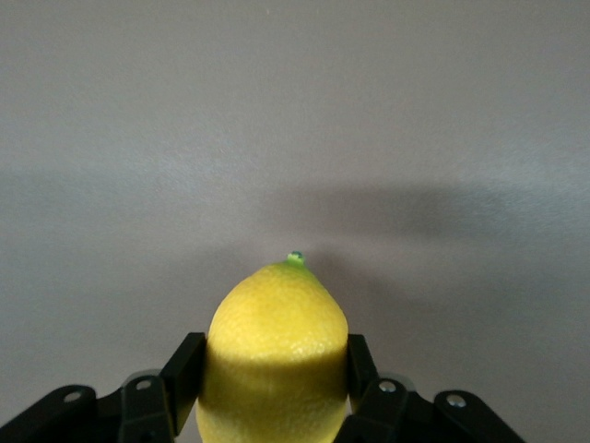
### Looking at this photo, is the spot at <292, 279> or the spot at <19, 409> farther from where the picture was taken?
The spot at <19, 409>.

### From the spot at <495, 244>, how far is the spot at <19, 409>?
323 millimeters.

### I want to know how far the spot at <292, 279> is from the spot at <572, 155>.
182 millimeters.

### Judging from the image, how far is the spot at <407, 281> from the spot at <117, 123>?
200 millimeters.

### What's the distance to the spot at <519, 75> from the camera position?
203 millimeters.

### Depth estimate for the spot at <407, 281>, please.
217 millimeters.

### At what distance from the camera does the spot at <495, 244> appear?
213 millimeters.

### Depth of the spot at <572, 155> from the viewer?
207 millimeters.

